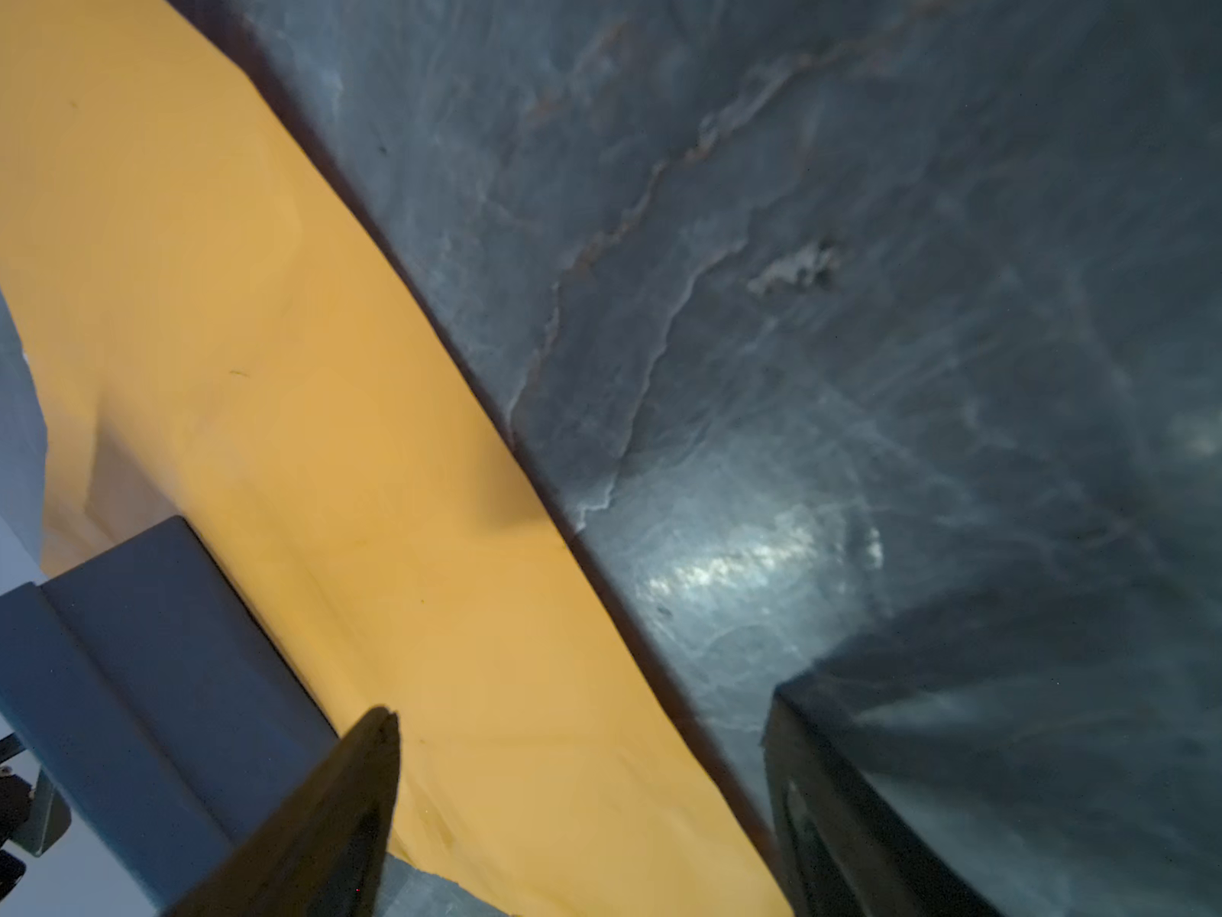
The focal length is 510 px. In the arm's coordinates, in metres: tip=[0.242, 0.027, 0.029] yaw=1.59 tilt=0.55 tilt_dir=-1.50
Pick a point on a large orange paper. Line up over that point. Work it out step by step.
Large orange paper: pixel (234, 351)
Spot straight below the gripper: (625, 653)
Gap right in the image ≈ -0.118 m
Gap up in the image ≈ 0.043 m
Image right, in the arm's axes = (cos(yaw), sin(yaw)) = (cos(1.59), sin(1.59)) = (-0.019, 1.000)
Image up, in the arm's axes = (-sin(yaw), cos(yaw)) = (-1.000, -0.019)
Move = gap right × image right + gap up × image up = -0.118 × (-0.019, 1.000) + 0.043 × (-1.000, -0.019) = (-0.041, -0.119) m
Target = tip + move = (0.242, 0.027) + (-0.041, -0.119) = (0.201, -0.092) m
Length of the move = √((-0.041)² + (-0.119)²) = 0.126 m
Lined up already (within 0.02 m)? 0.126 ≥ 0.02, so no
